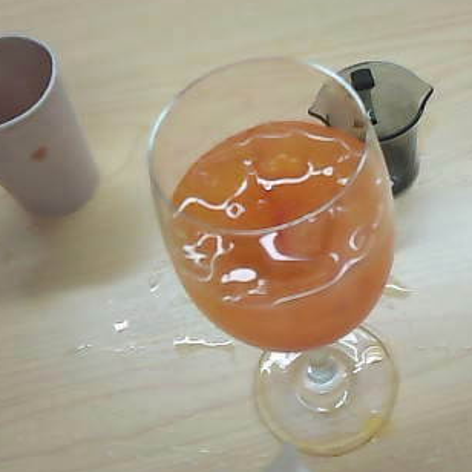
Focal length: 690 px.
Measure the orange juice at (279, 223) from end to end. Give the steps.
Actual size: about 7.6 cm
Edges: (279, 121), (279, 350)
Size in pixels = 350 - 121 = 229 px
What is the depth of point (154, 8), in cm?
54.2
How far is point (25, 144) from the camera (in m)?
0.38
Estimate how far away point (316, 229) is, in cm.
20.0
